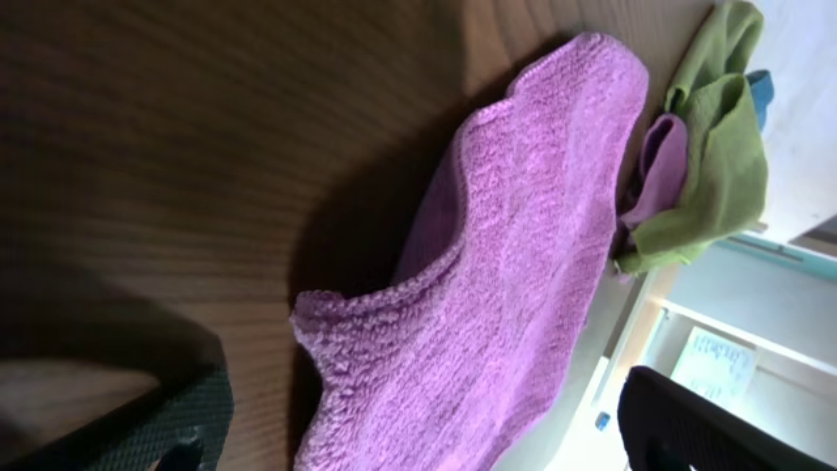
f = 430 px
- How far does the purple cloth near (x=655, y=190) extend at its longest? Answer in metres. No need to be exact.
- My estimate is 0.10 metres.
